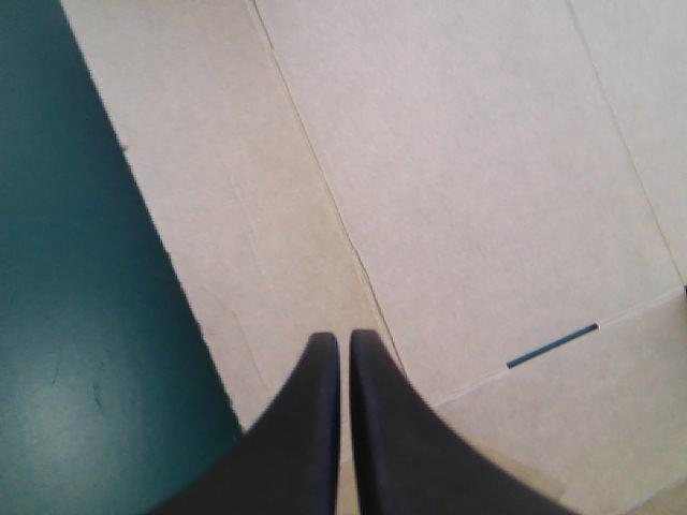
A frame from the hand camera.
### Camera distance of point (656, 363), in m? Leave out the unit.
0.310

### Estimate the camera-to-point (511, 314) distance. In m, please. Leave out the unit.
0.303

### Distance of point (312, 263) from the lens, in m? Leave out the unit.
0.296

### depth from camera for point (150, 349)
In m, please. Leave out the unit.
0.284

